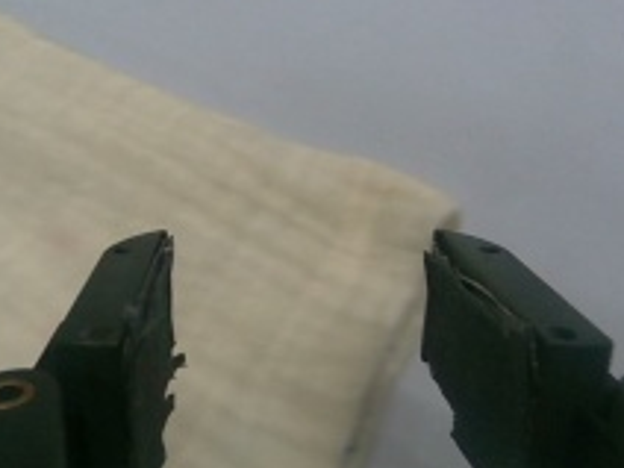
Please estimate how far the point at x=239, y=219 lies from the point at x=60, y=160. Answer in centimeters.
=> ~5.5 centimeters
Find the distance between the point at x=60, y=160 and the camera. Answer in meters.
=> 0.172 meters, roughly.
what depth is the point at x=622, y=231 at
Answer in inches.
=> Roughly 6.2 inches from the viewpoint.
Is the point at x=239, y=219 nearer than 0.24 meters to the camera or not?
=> Yes.
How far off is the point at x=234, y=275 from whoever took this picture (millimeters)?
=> Looks like 153 millimeters.
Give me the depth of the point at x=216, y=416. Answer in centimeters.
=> Depth: 13.6 centimeters.
